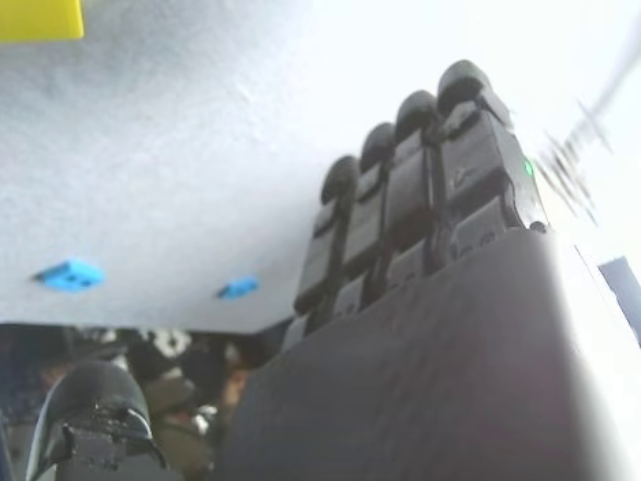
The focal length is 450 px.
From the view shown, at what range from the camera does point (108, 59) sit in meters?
0.184

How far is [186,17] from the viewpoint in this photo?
183 mm

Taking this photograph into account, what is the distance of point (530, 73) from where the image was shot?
0.375 metres

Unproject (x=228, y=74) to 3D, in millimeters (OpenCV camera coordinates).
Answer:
(-45, -81, 223)

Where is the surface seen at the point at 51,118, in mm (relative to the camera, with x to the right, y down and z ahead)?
(-117, -53, 201)

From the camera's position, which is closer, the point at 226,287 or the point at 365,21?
the point at 365,21

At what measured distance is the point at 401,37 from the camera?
0.842ft

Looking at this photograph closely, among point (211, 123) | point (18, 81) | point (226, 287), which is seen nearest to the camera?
point (18, 81)

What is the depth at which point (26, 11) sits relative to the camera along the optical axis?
0.137 meters

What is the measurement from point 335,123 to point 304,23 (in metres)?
0.101

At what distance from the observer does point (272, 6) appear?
19.7 cm

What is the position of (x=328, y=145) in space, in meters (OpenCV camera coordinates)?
(0.006, -0.071, 0.336)

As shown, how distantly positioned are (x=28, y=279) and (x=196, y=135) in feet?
0.587

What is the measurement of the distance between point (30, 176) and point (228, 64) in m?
0.114

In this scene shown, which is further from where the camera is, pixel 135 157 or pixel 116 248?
pixel 116 248

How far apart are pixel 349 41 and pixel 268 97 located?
53 millimetres

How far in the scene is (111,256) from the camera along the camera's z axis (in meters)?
0.352

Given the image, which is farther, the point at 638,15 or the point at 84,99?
the point at 638,15

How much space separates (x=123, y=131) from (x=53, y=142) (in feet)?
0.101

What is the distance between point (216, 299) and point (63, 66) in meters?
0.453

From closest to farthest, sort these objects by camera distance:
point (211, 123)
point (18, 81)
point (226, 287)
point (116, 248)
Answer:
1. point (18, 81)
2. point (211, 123)
3. point (116, 248)
4. point (226, 287)

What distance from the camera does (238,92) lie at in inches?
9.38

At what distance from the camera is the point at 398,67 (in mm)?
281
